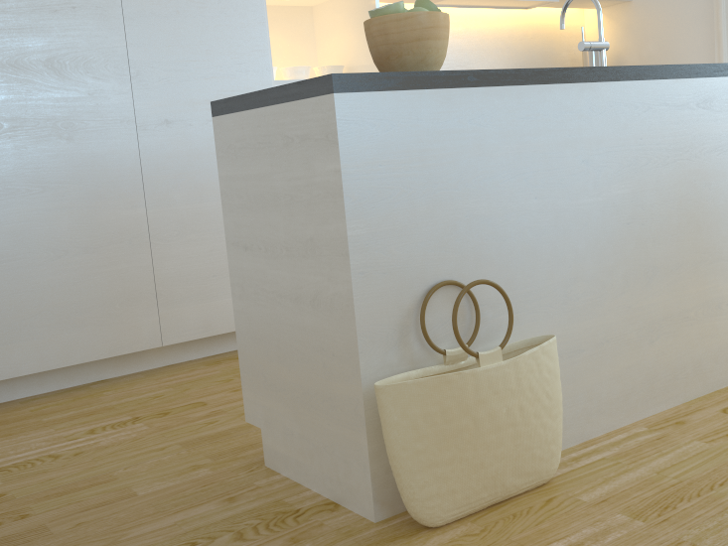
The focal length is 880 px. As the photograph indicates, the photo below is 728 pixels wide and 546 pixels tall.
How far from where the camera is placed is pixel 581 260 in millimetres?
2203

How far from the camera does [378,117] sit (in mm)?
1838

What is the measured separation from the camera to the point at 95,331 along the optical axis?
132 inches

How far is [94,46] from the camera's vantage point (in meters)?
3.28

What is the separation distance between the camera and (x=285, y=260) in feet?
6.74

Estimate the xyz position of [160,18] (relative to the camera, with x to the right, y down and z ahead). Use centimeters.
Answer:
(-79, -99, 341)

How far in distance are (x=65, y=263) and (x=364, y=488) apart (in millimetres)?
1817

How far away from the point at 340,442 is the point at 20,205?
179 cm

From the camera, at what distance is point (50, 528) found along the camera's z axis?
6.77 feet

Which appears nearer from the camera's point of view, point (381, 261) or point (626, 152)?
point (381, 261)

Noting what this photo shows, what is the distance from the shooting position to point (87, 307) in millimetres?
3333

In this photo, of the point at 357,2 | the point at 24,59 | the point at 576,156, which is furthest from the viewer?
the point at 357,2

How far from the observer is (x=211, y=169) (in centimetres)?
357

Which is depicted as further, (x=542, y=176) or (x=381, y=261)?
(x=542, y=176)

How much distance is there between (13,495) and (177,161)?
5.13ft

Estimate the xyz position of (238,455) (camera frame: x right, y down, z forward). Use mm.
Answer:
(-339, 494, 2429)

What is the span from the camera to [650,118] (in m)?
2.32

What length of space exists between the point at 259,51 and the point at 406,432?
2.30m

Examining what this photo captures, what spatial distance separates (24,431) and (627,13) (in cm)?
414

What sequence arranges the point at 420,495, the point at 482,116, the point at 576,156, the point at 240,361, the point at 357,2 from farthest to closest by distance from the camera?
the point at 357,2
the point at 240,361
the point at 576,156
the point at 482,116
the point at 420,495

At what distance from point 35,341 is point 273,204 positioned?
62.2 inches

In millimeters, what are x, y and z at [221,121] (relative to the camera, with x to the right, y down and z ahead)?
(-358, -383, 2228)

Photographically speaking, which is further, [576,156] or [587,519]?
[576,156]
